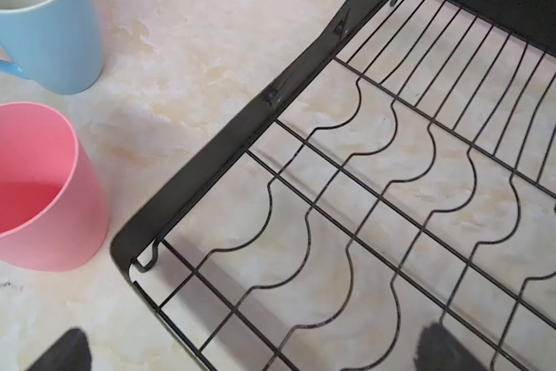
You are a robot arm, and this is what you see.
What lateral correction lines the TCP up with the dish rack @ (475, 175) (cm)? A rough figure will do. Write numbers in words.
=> Eighteen centimetres to the right.
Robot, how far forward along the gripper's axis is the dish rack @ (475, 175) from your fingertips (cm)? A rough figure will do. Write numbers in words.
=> Twenty centimetres.
